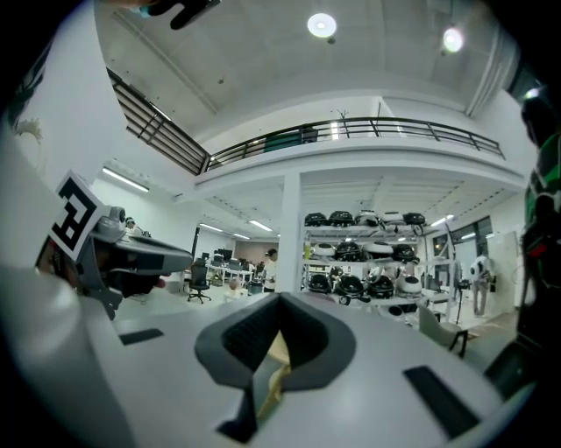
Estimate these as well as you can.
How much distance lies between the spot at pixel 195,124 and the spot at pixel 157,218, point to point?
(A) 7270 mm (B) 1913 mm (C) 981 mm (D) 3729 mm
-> D
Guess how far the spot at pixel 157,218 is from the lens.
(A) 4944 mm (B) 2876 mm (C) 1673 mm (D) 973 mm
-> B
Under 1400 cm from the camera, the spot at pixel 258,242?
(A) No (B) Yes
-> B
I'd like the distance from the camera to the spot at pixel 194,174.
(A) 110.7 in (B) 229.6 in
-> A
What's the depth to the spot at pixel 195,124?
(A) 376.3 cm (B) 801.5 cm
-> A
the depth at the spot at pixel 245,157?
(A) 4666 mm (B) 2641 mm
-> B
